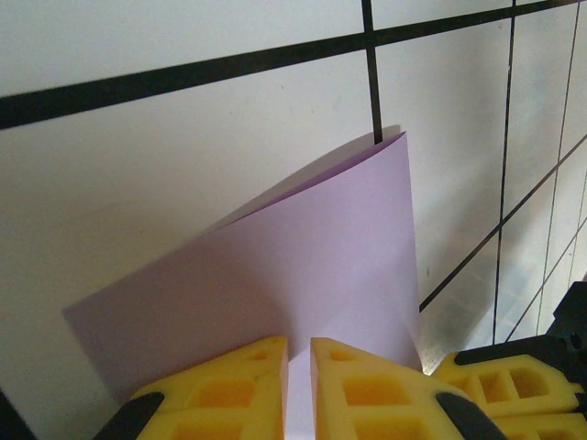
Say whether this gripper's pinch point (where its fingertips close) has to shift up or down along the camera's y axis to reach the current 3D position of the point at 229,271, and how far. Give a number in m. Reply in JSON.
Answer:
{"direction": "up", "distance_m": 0.023}

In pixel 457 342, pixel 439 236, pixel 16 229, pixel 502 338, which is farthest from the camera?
pixel 502 338

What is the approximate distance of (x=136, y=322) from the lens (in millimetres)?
67

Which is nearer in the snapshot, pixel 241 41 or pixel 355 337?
pixel 241 41

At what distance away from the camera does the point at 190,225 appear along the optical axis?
0.070 metres

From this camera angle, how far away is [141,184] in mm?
62

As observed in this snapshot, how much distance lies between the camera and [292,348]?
9.7 cm

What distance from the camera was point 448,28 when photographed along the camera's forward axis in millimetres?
119

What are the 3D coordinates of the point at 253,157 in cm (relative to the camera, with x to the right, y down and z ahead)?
(-0.8, -1.4, 7.7)

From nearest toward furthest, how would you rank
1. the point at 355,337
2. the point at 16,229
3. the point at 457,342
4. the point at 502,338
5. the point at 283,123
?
the point at 16,229, the point at 283,123, the point at 355,337, the point at 457,342, the point at 502,338

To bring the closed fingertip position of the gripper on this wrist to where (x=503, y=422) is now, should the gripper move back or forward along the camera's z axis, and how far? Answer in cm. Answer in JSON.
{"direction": "forward", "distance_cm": 3.0}

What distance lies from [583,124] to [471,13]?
0.714 feet

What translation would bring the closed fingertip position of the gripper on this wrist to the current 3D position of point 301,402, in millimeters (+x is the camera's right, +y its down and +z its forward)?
(1, 18, 11)

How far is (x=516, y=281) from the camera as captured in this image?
0.235 meters

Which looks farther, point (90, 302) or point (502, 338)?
point (502, 338)

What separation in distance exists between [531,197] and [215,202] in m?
0.219

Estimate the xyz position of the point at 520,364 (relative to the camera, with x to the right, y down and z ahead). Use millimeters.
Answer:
(85, 53, 134)

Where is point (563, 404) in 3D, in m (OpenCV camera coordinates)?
(0.090, 0.061, 0.119)

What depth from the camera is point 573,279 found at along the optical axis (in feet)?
1.256

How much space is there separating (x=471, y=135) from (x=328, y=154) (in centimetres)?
8.6

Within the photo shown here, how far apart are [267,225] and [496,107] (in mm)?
132

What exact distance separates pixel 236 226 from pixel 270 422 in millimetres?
38

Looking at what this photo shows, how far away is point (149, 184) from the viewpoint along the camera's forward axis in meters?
0.063

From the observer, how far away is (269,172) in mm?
81

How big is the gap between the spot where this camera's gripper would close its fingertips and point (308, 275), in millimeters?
20

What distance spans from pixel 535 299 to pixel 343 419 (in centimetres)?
29.1
